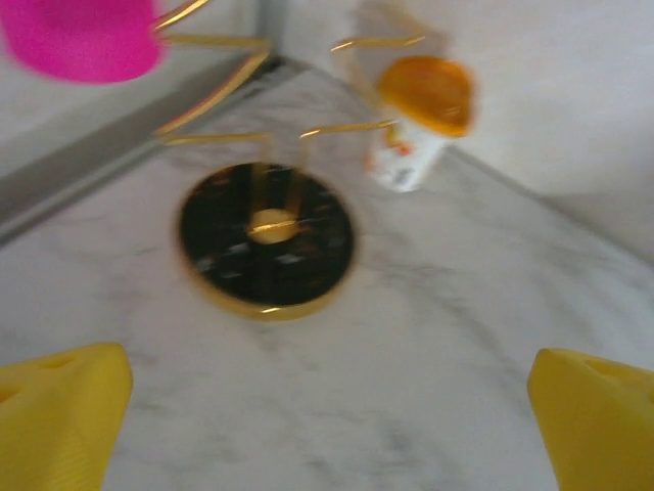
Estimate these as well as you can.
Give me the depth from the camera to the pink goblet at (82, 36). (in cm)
About 21.0 centimeters from the camera.
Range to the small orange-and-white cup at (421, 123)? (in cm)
Around 34.3 centimeters.
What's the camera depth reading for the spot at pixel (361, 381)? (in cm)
The spot at pixel (361, 381) sits about 29.5 centimeters away.
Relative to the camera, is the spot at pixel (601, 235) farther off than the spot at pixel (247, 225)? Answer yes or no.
yes
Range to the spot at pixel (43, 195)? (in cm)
Approximately 33.9 centimeters.
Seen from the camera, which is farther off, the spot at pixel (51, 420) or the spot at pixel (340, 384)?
The spot at pixel (340, 384) lies farther out.
